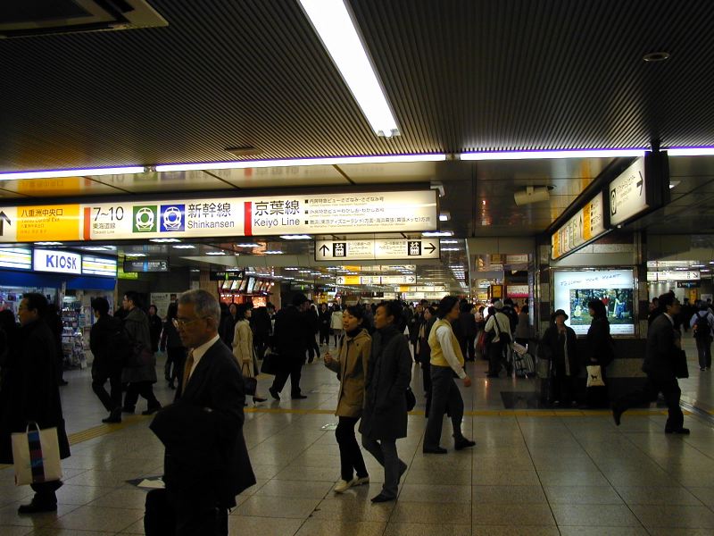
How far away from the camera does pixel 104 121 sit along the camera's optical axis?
220 inches

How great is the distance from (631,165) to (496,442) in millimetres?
3473

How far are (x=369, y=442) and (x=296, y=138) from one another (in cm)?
278

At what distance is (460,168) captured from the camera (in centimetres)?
731

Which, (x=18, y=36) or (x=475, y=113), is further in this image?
(x=475, y=113)

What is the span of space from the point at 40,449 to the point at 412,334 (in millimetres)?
16793

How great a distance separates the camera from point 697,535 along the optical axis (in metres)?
4.54

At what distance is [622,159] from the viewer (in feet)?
22.6

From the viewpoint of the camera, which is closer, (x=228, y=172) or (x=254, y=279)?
(x=228, y=172)

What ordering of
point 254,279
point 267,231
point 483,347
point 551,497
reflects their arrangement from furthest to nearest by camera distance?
point 254,279
point 483,347
point 267,231
point 551,497

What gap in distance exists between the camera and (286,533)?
4699 millimetres

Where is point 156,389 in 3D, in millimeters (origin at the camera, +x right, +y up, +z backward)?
(-3808, -2315, -12578)

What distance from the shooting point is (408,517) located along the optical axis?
5008 millimetres

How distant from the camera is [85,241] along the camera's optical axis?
8.80 metres

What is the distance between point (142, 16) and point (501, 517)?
4.18 meters

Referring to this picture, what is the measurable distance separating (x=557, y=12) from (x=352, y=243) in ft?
32.7

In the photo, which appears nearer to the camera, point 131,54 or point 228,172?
point 131,54

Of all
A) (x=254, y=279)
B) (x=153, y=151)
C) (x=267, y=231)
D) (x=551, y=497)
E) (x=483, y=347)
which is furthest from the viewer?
(x=254, y=279)

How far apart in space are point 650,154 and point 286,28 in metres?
3.44

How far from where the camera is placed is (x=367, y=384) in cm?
557

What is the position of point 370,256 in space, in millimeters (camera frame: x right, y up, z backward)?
(264, 213, -12641)

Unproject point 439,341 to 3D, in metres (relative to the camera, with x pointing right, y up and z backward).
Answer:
(0.88, -0.79, -7.06)

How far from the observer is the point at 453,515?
199 inches
